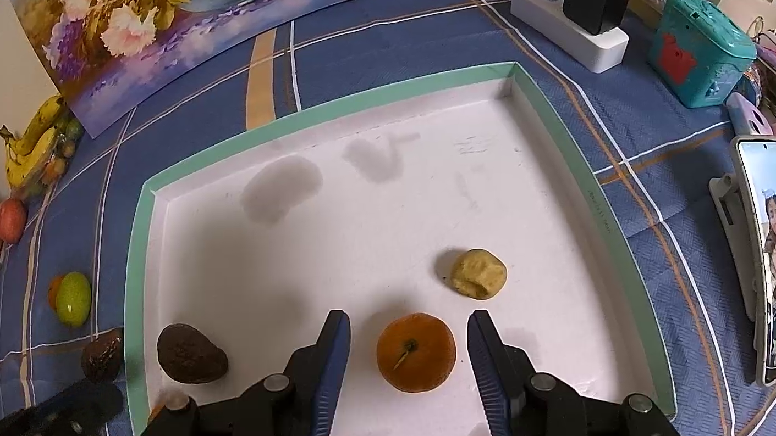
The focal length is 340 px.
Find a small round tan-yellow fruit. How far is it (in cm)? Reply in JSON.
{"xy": [479, 273], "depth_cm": 14.9}
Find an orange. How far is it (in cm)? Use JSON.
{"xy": [418, 347], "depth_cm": 13.3}
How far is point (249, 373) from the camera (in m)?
0.16
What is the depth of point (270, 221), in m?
0.20
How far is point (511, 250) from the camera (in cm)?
17.3
